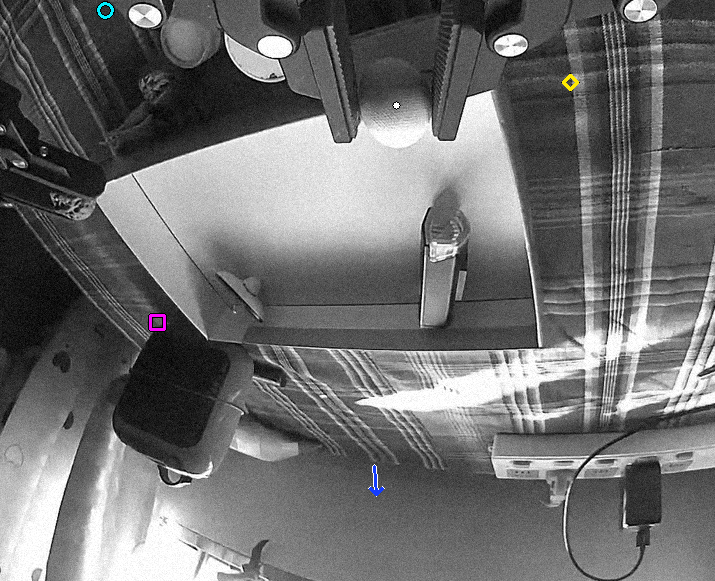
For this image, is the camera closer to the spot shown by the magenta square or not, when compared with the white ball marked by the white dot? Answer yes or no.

no

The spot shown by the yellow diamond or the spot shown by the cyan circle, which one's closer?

the spot shown by the yellow diamond

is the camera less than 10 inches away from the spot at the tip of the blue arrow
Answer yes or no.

no

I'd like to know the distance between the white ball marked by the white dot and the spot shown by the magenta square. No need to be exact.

16 inches

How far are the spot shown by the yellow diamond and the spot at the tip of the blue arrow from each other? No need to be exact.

23 inches

